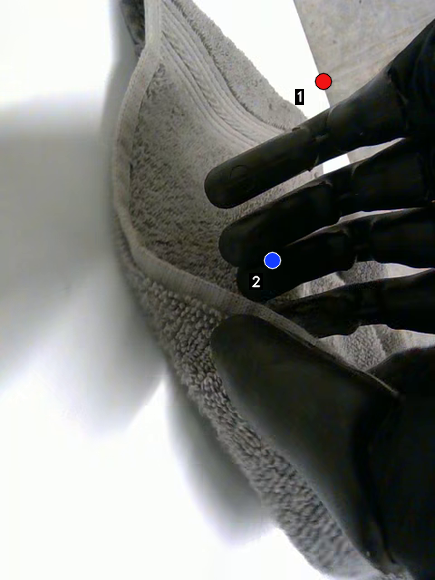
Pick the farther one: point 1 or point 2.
point 1
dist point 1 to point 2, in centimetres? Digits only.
63.2
